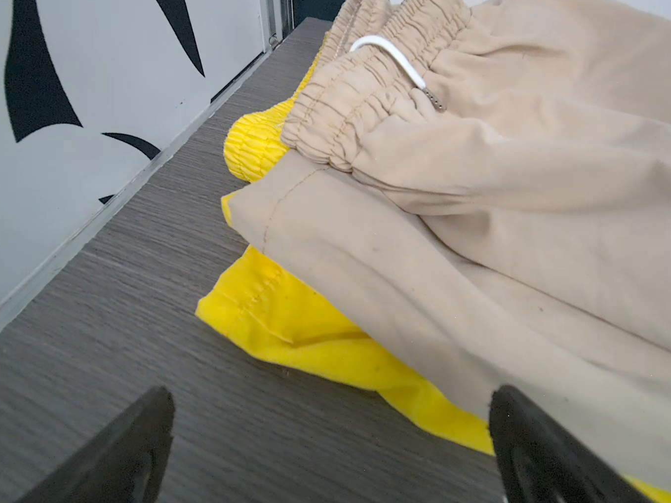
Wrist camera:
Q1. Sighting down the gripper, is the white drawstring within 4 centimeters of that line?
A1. no

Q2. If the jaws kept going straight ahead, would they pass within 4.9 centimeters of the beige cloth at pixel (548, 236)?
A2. no

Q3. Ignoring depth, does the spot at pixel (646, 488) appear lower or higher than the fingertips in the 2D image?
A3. lower

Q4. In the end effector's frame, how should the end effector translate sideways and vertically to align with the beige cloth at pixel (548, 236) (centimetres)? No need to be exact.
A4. right: 8; up: 3

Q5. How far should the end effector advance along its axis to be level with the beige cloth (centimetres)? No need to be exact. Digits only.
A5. 5

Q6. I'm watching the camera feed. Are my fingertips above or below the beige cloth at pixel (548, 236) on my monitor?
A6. below

